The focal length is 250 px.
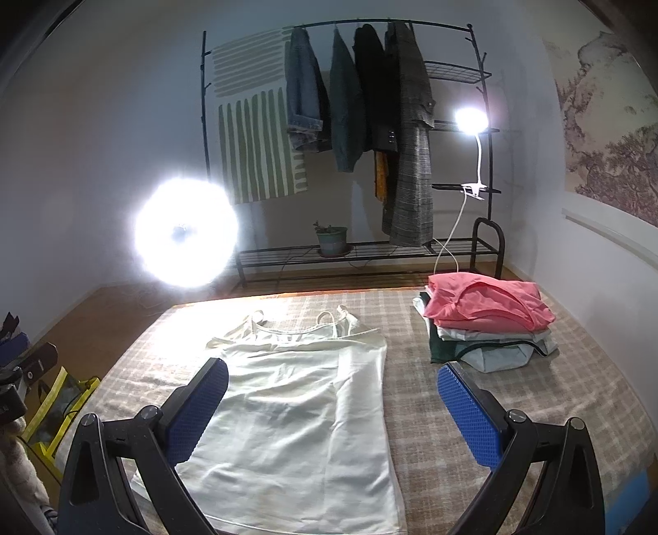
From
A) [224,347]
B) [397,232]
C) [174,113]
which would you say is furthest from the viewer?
[174,113]

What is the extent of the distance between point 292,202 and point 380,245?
62.8 centimetres

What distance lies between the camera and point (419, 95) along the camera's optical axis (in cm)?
68.2

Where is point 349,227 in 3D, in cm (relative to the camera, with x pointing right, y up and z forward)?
(11.7, 36.9, 158.1)

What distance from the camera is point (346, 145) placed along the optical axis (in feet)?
2.617

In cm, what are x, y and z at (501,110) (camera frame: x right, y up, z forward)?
(111.1, 115.1, 107.4)

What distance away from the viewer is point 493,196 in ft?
4.454

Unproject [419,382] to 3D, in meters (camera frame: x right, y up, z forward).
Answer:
(0.141, -0.155, 0.369)

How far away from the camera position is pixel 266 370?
43.4 centimetres

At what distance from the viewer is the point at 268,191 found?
1.106 metres

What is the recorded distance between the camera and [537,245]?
110.3 cm

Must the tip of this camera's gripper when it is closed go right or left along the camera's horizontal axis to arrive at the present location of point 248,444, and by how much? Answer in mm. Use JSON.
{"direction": "left", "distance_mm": 117}

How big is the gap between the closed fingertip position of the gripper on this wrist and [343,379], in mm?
273

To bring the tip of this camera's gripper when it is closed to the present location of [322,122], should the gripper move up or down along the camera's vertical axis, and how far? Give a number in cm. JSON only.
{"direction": "up", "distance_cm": 61.5}

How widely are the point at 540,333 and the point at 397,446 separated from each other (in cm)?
33.2

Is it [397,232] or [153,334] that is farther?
[397,232]

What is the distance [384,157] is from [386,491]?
1080mm

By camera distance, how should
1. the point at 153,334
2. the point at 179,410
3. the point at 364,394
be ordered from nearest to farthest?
the point at 179,410 < the point at 364,394 < the point at 153,334

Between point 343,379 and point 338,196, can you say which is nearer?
point 343,379

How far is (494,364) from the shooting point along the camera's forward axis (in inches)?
14.13

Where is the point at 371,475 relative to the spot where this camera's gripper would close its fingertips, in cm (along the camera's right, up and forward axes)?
(4.7, -18.5, 10.6)

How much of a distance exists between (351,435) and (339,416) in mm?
36

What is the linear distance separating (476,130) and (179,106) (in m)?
1.884

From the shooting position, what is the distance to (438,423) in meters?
0.295

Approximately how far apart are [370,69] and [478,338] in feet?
3.227

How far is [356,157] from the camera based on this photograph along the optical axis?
845 mm
